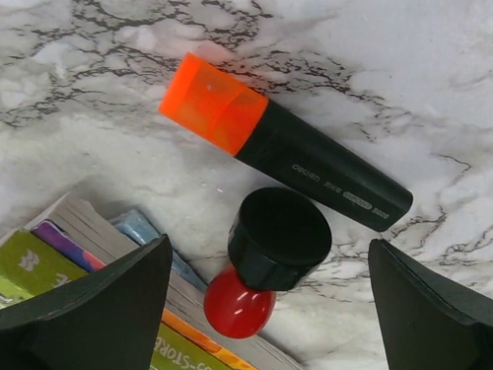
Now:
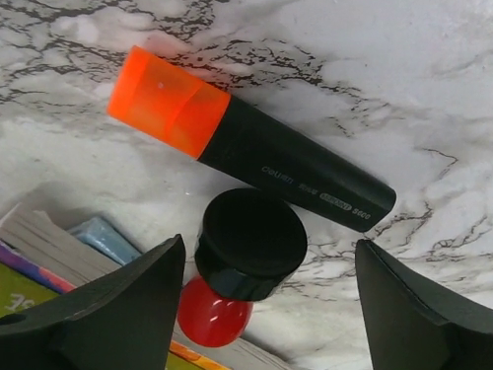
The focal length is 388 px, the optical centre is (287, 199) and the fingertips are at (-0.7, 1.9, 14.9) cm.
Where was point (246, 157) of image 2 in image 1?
[279, 155]
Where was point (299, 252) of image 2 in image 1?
[324, 245]
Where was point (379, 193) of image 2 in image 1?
[397, 194]
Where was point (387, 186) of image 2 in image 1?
[405, 189]
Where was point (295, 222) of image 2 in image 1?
[320, 219]
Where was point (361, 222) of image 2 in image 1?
[379, 221]
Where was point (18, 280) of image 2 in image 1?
[62, 262]
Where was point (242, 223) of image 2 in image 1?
[271, 216]
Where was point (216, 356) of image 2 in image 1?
[235, 349]
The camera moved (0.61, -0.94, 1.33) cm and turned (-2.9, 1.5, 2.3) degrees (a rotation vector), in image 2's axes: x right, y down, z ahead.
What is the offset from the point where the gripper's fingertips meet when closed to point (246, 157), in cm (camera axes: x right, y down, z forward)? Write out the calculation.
Match in image 1: (279, 155)
Lens distortion: small
Corrected for the turn = (279, 155) rotated by (2.9, -1.5, -2.3) degrees = (267, 135)
Disparity in y = 135 - 157 = -22 px
Pixels from centre = 135 - 199 = -64 px
Depth = (focal length * move down - pixels from centre * move ahead) / disparity = (388 * (-0.94) - (-64) * 1.33) / (-22) = (-364.72 - (-85.12)) / (-22) = -279.6 / (-22) = 12.7 cm
Right of the camera = (x - centre x) * depth / focal length = (246 - 287) * 12.7 / 388 = -1.3 cm
Down from the camera = (y - centre y) * depth / focal length = (157 - 199) * 12.7 / 388 = -1.4 cm
From the fingertips = (right, down, depth) - fingertips = (-1.3, -1.4, 12.7) - (-0.7, 1.9, 14.9) = (-0.6, -3.3, -2.2) cm
Between the fingers? no
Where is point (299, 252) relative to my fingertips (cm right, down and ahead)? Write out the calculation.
Match in image 1: (324, 245)
Lens distortion: small
Corrected for the turn = (324, 245) rotated by (2.9, -1.5, -2.3) degrees = (315, 224)
Disparity in y = 224 - 252 = -28 px
Pixels from centre = 224 - 199 = 25 px
Depth = (focal length * move down - pixels from centre * move ahead) / disparity = (388 * (-0.94) - 25 * 1.33) / (-28) = (-364.72 - 33.25) / (-28) = -397.97 / (-28) = 14.2 cm
Right of the camera = (x - centre x) * depth / focal length = (299 - 287) * 14.2 / 388 = 0.4 cm
Down from the camera = (y - centre y) * depth / focal length = (252 - 199) * 14.2 / 388 = 1.9 cm
From the fingertips = (right, down, depth) - fingertips = (0.4, 1.9, 14.2) - (-0.7, 1.9, 14.9) = (1.1, 0.0, -0.7) cm
Between the fingers? yes
